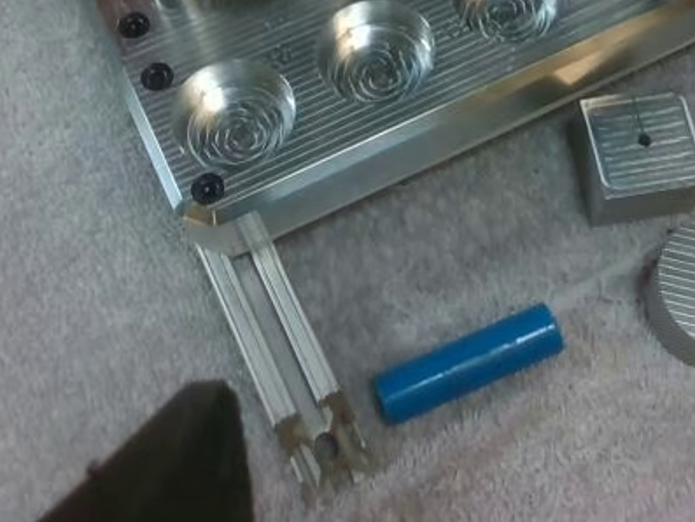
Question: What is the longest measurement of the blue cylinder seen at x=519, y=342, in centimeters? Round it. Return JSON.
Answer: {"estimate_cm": 7}

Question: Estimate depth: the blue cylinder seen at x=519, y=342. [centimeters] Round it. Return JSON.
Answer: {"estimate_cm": 36}

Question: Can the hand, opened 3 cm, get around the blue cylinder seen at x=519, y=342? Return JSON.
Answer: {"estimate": true}

